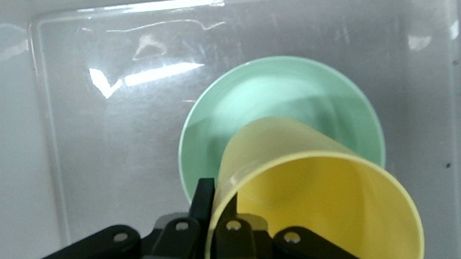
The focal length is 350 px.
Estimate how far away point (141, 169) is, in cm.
25.6
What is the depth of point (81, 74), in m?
0.251
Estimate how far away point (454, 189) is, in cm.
25.1
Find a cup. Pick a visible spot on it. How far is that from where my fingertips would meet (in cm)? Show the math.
Where the fingertips would meet: pixel (216, 213), depth ≈ 16.4 cm
Cup: pixel (293, 176), depth ≈ 21.6 cm
Forward = object depth - fingertip depth = 21.6 - 16.4 = 5.2 cm
Right of the fingertips ≈ 4.4 cm
Down from the fingertips ≈ -0.3 cm
Straight-line distance = √(forward² + right² + down²) = √(5.2² + 4.4² + (-0.3)²) = 6.8 cm
